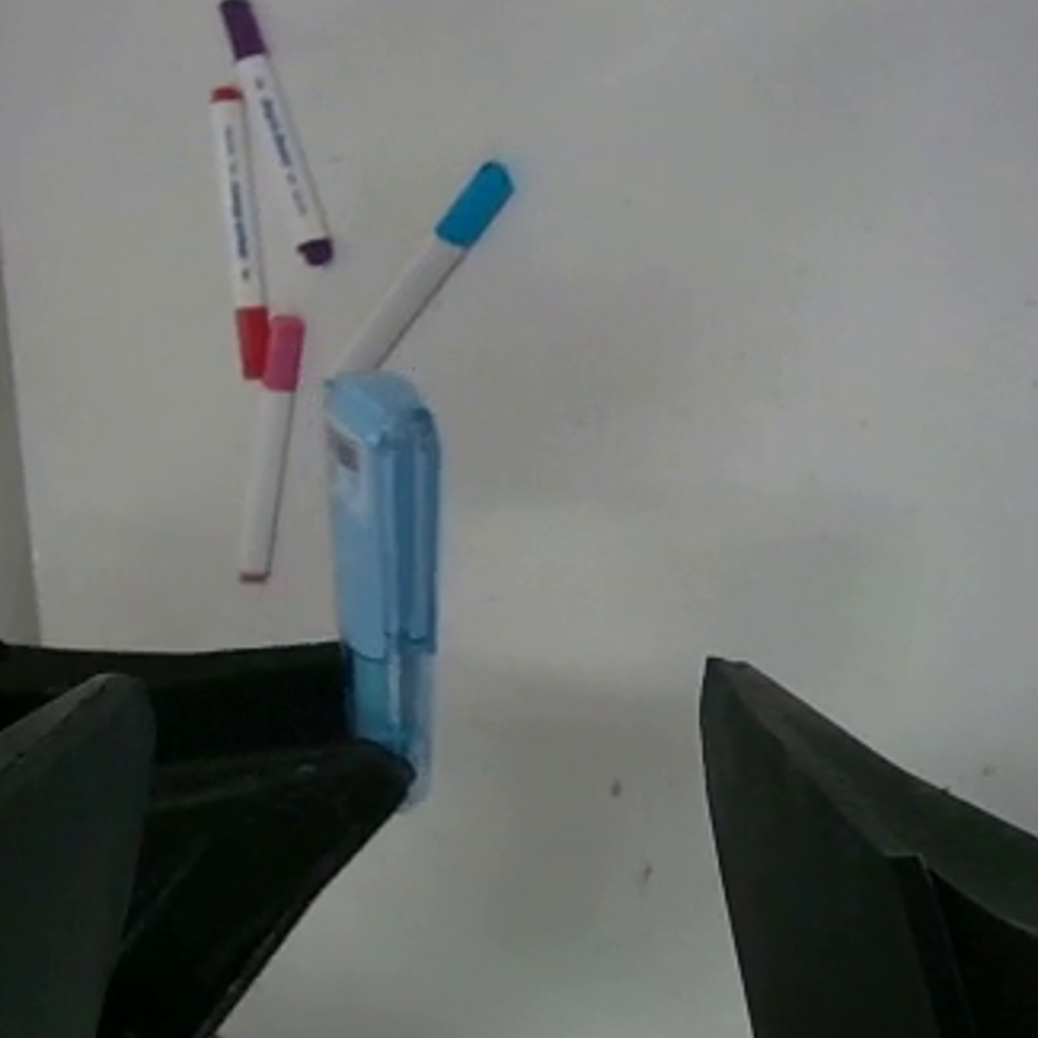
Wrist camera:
(1) What's the real length of the blue case seen at (x=384, y=557), longest dimension?
1. 1 inch
2. 3 inches
Solution: 2.
